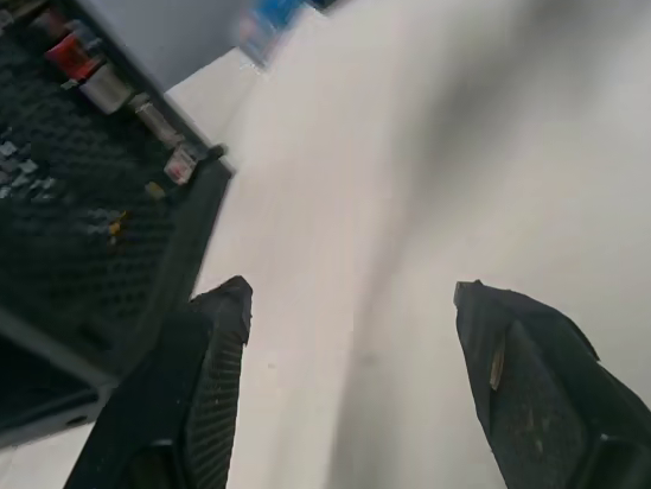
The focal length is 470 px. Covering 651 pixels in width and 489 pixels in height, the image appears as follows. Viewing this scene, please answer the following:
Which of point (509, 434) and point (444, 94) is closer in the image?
point (509, 434)

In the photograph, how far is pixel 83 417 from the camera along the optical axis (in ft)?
0.75

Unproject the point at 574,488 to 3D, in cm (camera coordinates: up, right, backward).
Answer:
(-3.2, 3.3, -6.1)

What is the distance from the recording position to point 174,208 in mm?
271

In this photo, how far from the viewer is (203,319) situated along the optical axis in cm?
7.4

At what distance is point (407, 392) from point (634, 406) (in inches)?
3.56

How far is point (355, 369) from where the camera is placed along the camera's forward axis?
0.536ft

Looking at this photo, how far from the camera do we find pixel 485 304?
0.09 metres

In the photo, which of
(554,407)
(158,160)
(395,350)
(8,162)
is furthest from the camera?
(158,160)

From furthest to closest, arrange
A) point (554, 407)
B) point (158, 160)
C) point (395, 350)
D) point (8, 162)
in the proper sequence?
point (158, 160) → point (8, 162) → point (395, 350) → point (554, 407)

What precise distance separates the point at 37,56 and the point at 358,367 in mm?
219

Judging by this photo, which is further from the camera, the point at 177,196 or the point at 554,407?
the point at 177,196

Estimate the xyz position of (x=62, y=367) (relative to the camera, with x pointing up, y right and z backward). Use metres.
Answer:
(-0.053, -0.113, -0.196)

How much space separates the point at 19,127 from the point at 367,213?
0.547 feet

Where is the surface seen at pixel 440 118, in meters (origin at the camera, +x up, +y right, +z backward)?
(0.063, 0.057, -0.234)

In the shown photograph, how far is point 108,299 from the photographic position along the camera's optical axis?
0.22 metres

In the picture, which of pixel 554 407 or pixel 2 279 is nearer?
pixel 554 407

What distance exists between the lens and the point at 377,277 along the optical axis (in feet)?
0.62

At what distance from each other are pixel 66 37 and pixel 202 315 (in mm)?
243

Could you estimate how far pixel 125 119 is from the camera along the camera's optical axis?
0.26 metres

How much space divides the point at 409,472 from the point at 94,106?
236 mm

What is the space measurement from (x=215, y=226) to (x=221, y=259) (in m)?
0.03

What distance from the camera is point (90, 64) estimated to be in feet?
0.84
